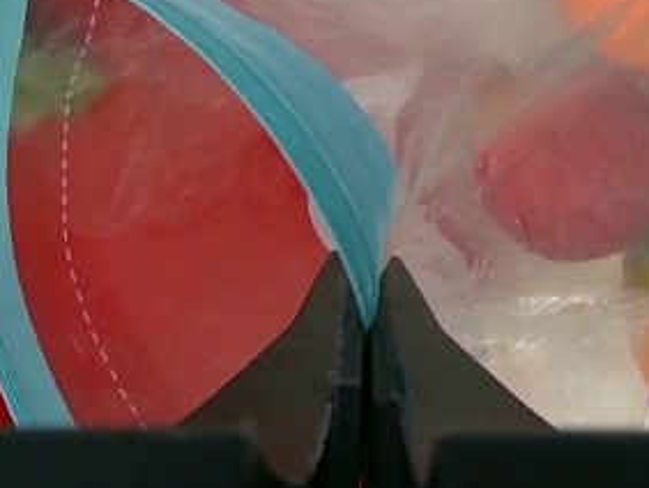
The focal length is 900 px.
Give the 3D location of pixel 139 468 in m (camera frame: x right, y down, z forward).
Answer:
(-0.007, 0.008, 0.035)

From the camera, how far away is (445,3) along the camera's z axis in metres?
0.358

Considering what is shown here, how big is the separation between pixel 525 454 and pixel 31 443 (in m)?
0.019

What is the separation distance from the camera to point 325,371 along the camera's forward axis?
9.7cm

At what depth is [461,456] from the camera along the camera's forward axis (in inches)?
1.40

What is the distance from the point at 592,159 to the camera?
12.13 inches

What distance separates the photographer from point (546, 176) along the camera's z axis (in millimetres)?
311

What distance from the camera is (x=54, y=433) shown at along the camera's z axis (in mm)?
37

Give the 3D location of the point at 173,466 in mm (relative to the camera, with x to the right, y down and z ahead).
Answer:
(-6, 8, 35)

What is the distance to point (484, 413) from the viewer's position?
8.4 centimetres

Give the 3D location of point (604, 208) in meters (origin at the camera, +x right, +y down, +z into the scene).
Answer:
(0.097, -0.012, 0.308)

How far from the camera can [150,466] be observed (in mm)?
35

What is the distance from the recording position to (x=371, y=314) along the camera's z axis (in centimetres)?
11.8
